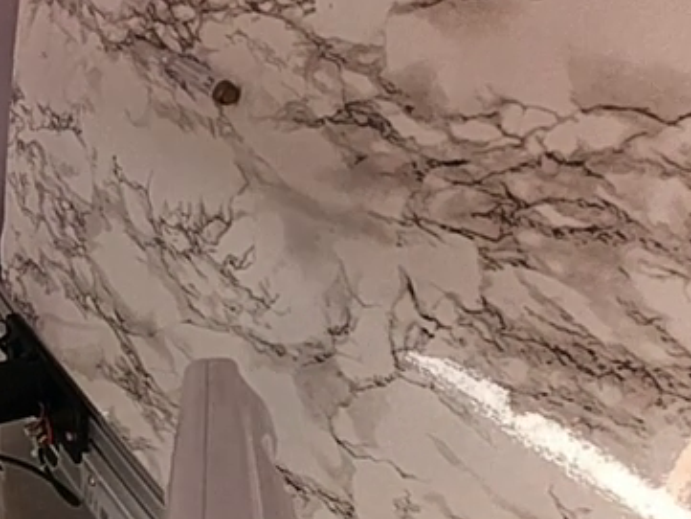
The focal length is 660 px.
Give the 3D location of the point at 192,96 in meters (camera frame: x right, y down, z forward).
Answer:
(-0.092, -0.100, 0.389)

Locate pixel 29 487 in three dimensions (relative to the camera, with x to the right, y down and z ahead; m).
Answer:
(-0.383, 0.283, 0.714)

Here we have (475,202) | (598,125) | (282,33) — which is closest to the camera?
(598,125)

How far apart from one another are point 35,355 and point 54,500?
0.184 m

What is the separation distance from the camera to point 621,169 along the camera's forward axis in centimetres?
22.2

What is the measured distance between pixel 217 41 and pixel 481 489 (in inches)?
10.98

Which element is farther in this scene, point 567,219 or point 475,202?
point 475,202

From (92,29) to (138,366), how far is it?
267 millimetres

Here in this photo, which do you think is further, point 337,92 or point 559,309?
point 337,92

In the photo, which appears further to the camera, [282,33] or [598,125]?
[282,33]

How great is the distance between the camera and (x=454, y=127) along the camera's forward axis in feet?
0.883

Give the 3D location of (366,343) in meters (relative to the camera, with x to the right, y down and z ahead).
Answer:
(0.010, 0.040, 0.315)

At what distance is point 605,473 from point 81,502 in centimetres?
53.7

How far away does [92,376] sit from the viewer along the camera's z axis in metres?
0.535

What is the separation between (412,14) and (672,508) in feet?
0.736

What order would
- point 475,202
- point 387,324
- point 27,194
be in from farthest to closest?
1. point 27,194
2. point 387,324
3. point 475,202

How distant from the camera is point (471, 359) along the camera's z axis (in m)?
0.275

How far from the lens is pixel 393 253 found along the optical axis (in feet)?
0.980

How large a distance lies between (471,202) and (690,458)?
132 mm

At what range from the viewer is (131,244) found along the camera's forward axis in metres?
0.461

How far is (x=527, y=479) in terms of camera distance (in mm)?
260

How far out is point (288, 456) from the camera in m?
0.364

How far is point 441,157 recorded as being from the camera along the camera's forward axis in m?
0.276
